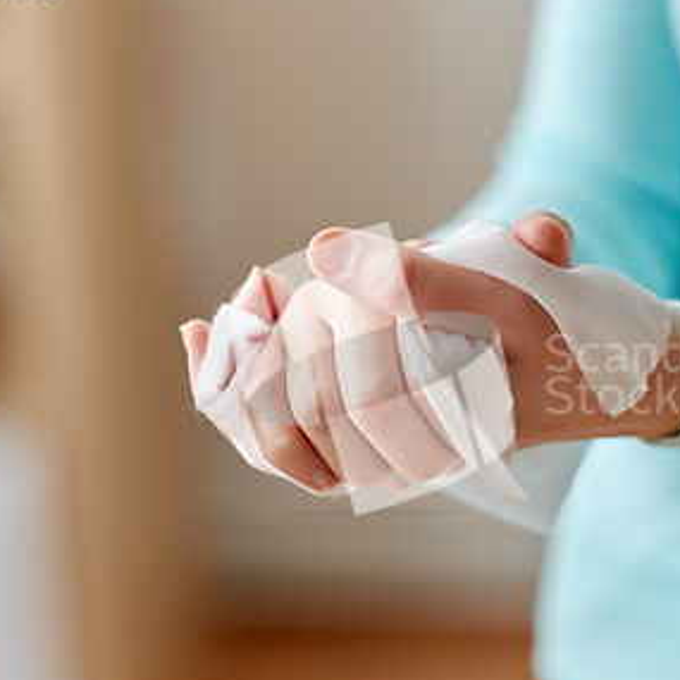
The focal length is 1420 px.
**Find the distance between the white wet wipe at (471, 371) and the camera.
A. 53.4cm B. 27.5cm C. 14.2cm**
A. 53.4cm

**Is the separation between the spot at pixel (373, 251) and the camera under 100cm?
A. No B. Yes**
B. Yes

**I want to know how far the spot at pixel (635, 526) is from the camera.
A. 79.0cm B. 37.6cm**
A. 79.0cm

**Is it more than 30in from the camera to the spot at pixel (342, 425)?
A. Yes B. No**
B. No

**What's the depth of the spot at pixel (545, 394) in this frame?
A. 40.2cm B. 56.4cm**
B. 56.4cm

